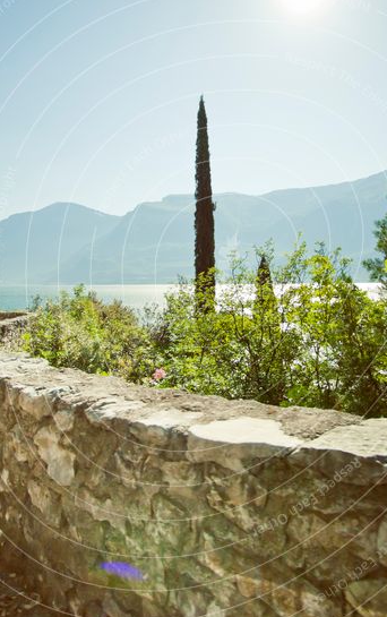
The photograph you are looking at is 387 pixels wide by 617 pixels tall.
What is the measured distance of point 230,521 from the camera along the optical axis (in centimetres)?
210

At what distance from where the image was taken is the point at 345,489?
1.76m

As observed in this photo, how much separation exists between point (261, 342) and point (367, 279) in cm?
226

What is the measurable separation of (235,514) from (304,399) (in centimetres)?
296

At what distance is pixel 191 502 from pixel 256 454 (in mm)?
512

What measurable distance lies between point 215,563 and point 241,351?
12.0 feet

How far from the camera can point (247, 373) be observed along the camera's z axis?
552 cm

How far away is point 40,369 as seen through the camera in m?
4.36

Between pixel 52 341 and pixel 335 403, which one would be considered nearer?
pixel 335 403

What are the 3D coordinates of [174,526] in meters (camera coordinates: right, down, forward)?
(-0.09, 1.15, 2.34)

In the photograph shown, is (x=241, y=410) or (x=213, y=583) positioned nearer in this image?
(x=213, y=583)

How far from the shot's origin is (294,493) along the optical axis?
1877mm

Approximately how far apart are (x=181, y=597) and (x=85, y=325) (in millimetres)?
8756

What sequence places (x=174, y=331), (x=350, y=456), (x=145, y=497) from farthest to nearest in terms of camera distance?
(x=174, y=331)
(x=145, y=497)
(x=350, y=456)

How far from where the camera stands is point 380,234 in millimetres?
6911

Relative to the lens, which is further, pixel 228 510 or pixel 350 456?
pixel 228 510

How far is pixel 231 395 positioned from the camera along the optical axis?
5.28 metres

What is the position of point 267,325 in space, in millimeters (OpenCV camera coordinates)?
(968, 224, 5577)

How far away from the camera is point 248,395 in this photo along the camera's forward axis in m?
5.31

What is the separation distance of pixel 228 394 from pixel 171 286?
12.4 ft

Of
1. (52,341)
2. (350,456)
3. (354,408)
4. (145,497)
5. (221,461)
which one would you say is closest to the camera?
(350,456)

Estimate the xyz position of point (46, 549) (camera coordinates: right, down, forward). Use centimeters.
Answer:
(-105, 175, 331)

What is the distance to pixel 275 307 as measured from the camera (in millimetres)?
5529
